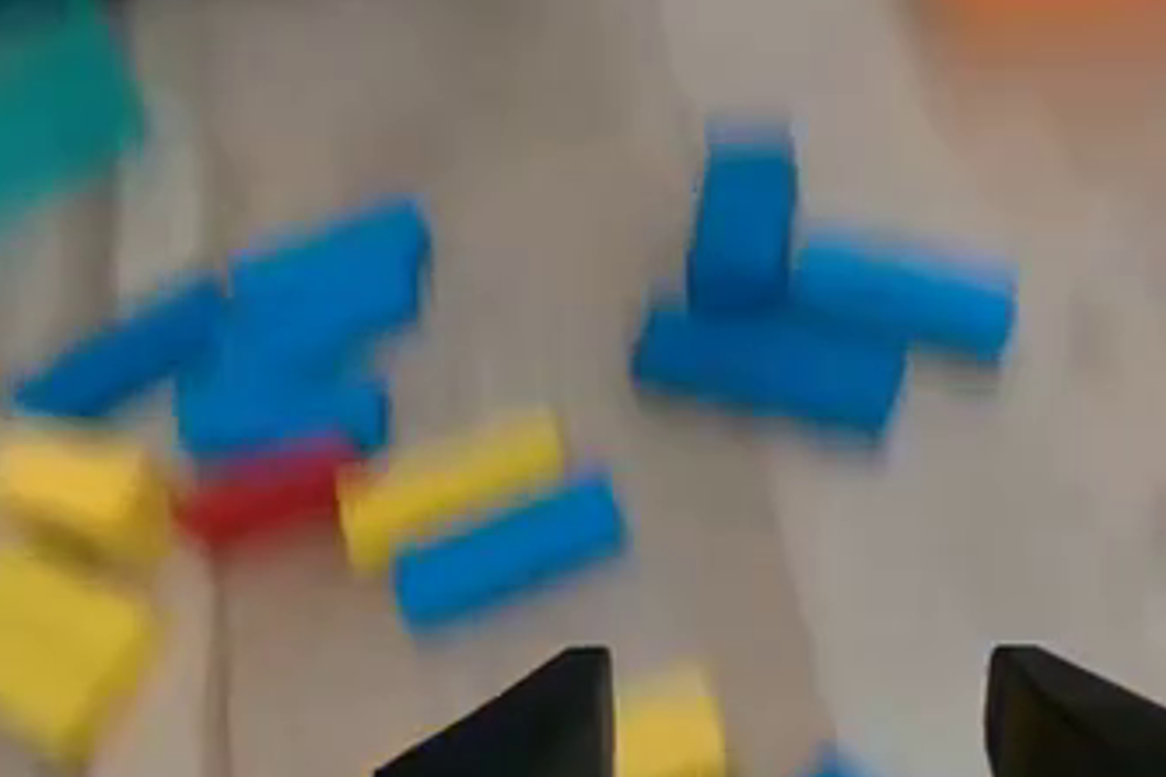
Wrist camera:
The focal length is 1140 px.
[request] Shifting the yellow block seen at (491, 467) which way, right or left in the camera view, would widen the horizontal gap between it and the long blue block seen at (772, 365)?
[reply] Left.
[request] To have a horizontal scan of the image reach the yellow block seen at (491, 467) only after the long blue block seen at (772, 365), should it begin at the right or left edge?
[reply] Right.
